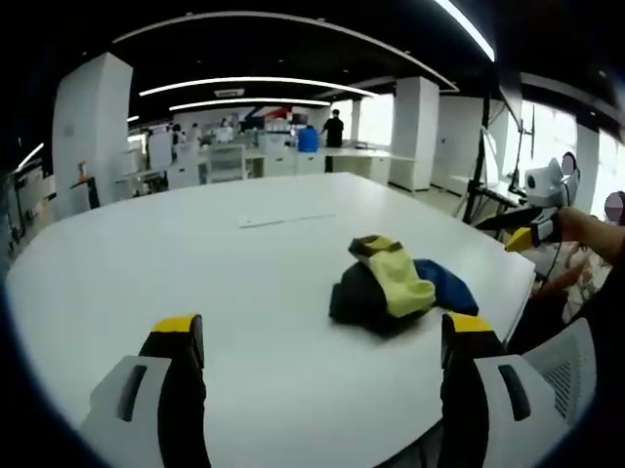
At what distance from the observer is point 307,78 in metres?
4.644

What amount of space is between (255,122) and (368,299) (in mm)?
6416

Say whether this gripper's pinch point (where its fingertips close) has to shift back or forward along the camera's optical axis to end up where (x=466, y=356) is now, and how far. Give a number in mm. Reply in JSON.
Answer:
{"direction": "back", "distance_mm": 66}

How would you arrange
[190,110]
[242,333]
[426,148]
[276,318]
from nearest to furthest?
[242,333] → [276,318] → [426,148] → [190,110]

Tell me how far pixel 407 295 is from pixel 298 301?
16.9 cm

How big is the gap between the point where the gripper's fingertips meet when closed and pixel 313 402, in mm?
149

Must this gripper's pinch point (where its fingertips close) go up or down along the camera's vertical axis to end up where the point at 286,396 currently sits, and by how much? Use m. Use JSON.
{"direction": "down", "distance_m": 0.138}

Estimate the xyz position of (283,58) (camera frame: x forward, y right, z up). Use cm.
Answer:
(326.1, -79.9, 363.8)

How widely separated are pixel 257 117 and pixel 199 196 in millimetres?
5760

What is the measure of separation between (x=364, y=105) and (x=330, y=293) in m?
6.637

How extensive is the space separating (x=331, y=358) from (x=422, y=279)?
19.4 cm

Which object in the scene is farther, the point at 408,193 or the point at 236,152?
the point at 408,193

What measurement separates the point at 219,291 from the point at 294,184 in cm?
72.8

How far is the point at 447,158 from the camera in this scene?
4.216m

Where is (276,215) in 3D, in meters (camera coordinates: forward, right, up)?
(0.625, -0.135, 0.041)

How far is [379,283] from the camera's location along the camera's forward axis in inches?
11.25

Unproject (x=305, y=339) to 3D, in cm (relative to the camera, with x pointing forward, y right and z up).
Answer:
(25.3, -2.2, -15.0)

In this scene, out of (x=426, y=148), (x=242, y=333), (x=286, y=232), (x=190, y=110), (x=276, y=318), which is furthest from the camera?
(x=190, y=110)

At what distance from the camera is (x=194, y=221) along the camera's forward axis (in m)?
0.557

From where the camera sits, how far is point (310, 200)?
2.548 ft

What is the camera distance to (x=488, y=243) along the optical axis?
1.722ft

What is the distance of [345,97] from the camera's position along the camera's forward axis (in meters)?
5.975

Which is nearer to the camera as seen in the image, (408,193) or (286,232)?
(286,232)

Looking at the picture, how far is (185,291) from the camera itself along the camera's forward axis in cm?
30.4

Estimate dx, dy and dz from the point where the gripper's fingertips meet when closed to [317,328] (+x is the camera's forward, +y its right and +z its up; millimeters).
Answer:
(148, -2, -91)

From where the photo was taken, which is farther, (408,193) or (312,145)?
(408,193)

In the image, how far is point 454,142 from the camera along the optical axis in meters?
3.951
